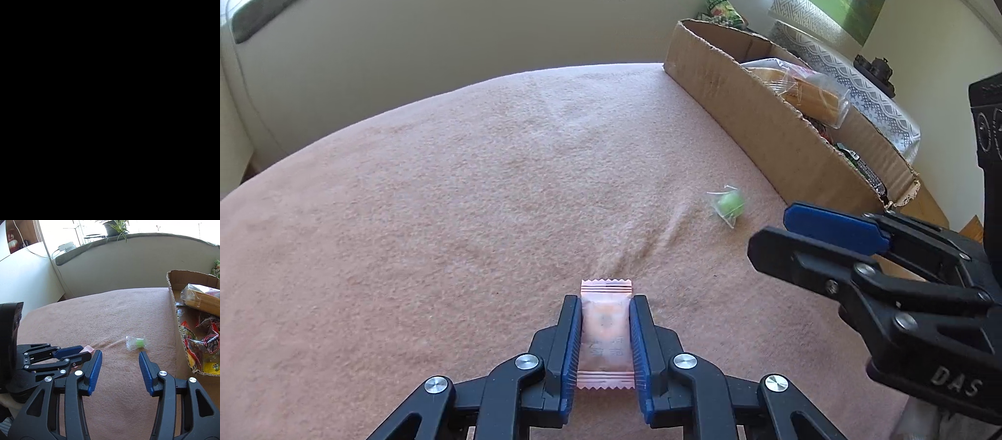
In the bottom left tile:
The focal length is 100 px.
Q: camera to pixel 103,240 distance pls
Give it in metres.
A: 0.446 m
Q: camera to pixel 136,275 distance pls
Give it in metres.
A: 0.590 m
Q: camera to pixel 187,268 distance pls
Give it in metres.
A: 0.447 m
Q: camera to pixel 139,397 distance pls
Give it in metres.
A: 0.114 m
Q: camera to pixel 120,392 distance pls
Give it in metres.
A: 0.126 m
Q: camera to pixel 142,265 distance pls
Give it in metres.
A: 0.533 m
